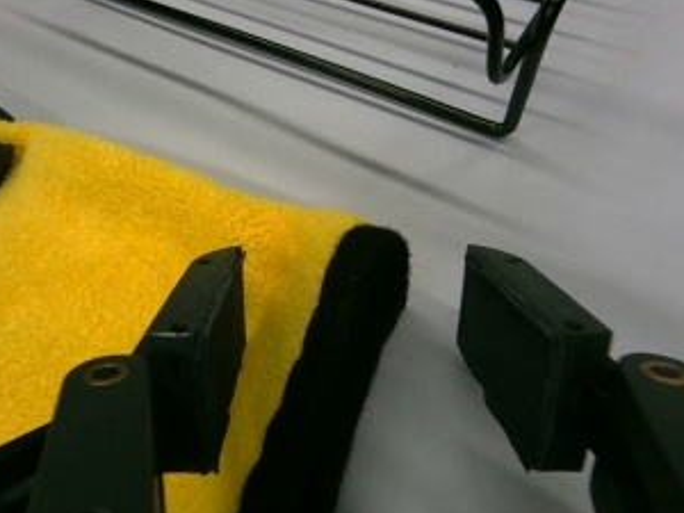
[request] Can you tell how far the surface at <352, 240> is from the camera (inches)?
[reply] about 3.7 in
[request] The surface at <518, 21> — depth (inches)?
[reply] about 6.7 in
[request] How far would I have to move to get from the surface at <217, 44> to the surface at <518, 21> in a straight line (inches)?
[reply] about 4.2 in
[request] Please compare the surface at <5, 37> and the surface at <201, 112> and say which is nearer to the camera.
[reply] the surface at <201, 112>
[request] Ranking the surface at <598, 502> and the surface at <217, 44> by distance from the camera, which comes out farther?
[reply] the surface at <217, 44>
